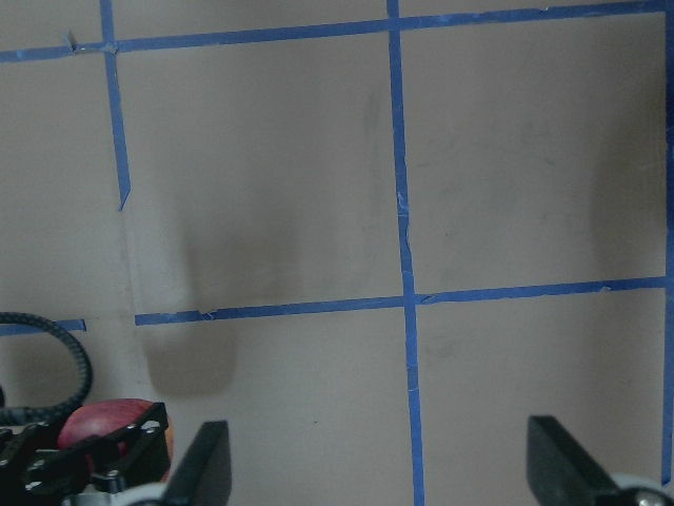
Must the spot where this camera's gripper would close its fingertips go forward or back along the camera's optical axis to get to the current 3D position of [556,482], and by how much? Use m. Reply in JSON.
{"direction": "back", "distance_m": 0.035}

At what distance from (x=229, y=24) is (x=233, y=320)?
10.06 inches

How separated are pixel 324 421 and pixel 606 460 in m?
0.269

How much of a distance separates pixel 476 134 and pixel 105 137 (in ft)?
1.052

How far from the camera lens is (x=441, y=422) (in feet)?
1.496

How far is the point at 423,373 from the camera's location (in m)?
0.450

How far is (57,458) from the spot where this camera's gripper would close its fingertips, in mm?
222

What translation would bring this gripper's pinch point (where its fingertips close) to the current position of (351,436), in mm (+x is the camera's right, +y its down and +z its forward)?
(-1, 114, 298)

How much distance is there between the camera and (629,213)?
0.432 metres

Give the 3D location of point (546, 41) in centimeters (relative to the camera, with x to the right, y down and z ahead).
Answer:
(17.5, -17.9, 41.3)

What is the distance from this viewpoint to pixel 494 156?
1.396 feet

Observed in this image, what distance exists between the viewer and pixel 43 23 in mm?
411

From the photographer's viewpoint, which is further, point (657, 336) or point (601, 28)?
point (657, 336)

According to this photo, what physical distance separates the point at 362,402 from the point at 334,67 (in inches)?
11.75

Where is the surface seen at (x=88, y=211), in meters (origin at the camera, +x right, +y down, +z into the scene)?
(-0.221, -0.037, 0.432)

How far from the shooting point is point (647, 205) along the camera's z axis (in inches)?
16.96

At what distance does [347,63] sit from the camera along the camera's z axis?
1.363ft

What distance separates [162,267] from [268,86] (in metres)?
0.183

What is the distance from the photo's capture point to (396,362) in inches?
17.66

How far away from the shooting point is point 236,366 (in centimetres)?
44.9

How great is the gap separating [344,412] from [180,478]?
14.03 inches

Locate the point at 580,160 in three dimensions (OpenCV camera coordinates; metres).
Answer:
(0.210, -0.080, 0.426)

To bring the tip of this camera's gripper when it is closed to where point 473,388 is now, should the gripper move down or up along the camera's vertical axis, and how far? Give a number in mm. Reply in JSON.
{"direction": "down", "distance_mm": 67}

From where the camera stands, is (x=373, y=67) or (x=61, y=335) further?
(x=61, y=335)
